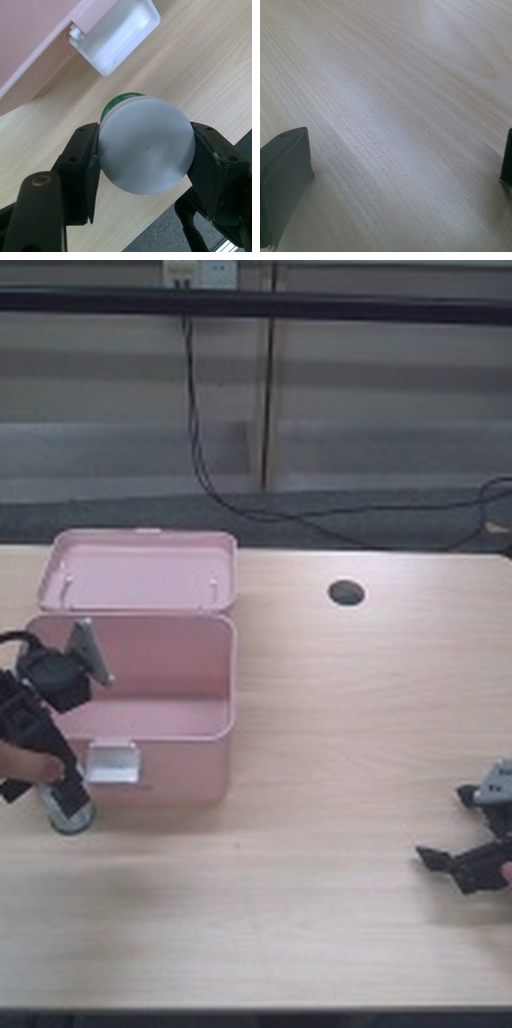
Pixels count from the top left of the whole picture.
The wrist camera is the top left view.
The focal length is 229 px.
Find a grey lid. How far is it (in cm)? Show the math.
Pixel: (146, 150)
Edge pixels: (146, 96), (146, 194)
Size in pixels = 194 - 96 = 98 px
Actual size ≈ 3.7 cm
Distance from the camera = focal length * actual size / size in pixels = 229 * 3.7 / 98 = 8.6 cm
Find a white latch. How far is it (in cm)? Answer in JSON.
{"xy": [118, 34], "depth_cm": 12.5}
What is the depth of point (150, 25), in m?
0.128
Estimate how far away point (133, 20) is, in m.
0.125
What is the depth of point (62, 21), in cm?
9.6
